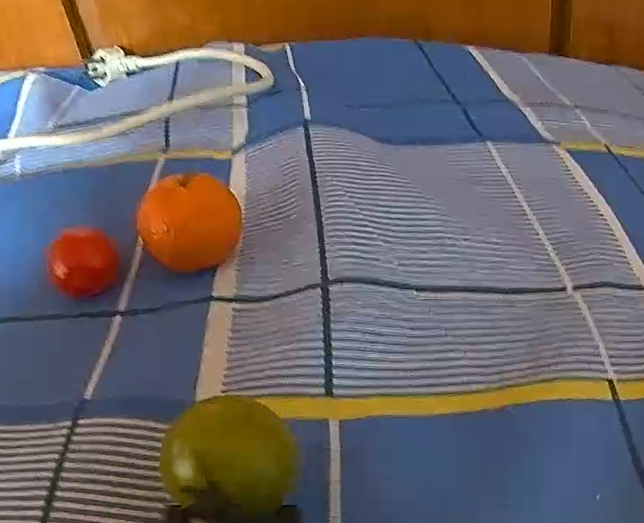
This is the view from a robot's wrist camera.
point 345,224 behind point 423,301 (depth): 28 millimeters
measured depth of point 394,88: 315 millimeters
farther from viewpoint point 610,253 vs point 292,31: point 292,31
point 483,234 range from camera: 209 millimeters
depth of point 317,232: 206 millimeters
